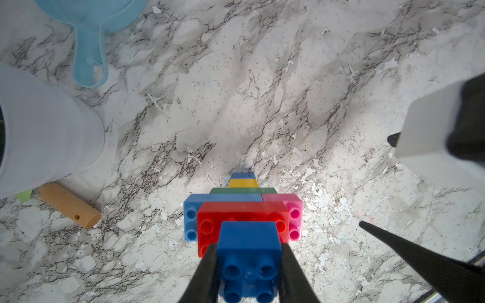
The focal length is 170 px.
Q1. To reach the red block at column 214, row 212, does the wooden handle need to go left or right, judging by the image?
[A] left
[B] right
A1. [B] right

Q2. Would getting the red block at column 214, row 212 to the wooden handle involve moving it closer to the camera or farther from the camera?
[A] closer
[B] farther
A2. [B] farther

